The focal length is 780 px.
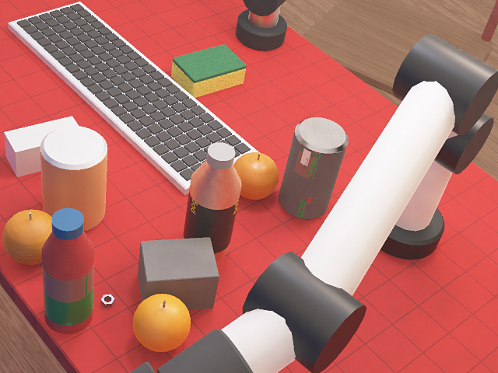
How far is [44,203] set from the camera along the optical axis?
0.91 meters

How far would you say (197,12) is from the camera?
1.32m

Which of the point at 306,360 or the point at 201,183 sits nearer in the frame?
the point at 306,360

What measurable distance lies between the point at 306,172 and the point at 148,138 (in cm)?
23.2

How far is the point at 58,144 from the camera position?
0.87 meters

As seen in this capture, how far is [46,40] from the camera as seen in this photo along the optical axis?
1170mm

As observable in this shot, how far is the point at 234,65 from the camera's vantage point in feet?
3.82

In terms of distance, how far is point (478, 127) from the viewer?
84.5 centimetres

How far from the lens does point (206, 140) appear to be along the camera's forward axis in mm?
1060

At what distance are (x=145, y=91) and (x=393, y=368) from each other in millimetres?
524

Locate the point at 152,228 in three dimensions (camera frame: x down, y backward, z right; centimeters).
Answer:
(5.1, -95.3, -11.8)

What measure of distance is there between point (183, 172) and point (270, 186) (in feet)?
0.38

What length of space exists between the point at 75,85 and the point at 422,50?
53.3cm

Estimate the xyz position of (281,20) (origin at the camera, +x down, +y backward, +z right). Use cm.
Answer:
(-27.1, -127.6, 5.3)

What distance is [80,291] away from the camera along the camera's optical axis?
78.5 cm

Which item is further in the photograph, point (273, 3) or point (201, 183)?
point (273, 3)

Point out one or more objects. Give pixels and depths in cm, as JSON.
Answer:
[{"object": "box", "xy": [179, 270], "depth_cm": 83.7}, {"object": "sponge", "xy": [208, 71], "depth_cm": 114.4}]

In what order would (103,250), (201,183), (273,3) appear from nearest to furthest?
(201,183), (103,250), (273,3)
